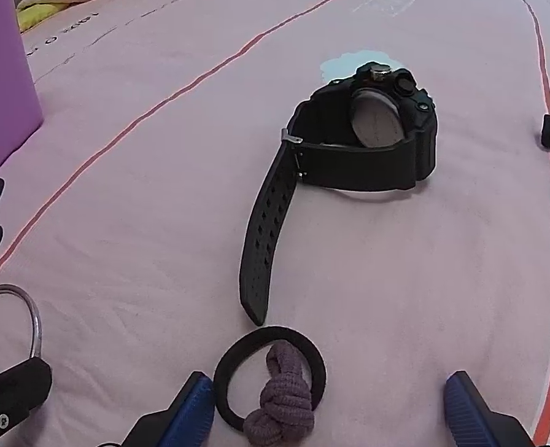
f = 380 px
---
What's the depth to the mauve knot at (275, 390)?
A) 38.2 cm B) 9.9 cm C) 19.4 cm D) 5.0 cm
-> B)
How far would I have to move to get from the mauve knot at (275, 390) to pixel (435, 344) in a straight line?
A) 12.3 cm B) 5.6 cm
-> B)
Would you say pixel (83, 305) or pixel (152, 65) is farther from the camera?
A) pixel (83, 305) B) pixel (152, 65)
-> B)
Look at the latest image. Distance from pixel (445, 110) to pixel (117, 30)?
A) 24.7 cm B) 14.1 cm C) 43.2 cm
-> C)
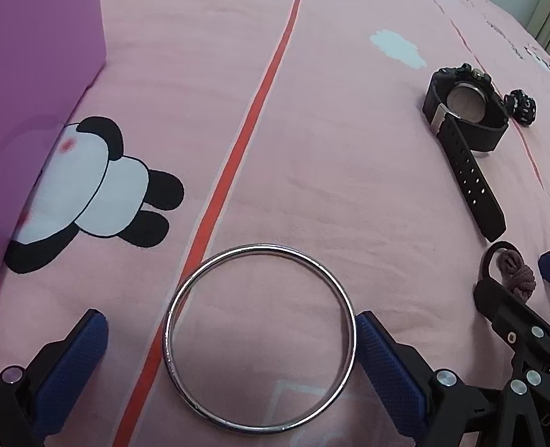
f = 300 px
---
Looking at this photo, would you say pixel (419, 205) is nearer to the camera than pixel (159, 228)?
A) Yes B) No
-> B)
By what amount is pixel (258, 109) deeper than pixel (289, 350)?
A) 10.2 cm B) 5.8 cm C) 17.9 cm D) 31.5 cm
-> B)
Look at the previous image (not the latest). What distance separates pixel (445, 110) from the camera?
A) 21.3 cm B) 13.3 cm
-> A)
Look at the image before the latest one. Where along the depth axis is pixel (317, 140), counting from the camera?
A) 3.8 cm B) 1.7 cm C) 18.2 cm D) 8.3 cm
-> C)
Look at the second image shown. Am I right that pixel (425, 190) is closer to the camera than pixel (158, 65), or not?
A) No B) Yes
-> B)
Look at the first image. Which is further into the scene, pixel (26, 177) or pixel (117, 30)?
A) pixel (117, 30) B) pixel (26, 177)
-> A)
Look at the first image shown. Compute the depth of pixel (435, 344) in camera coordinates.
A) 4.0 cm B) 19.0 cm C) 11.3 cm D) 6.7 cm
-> C)
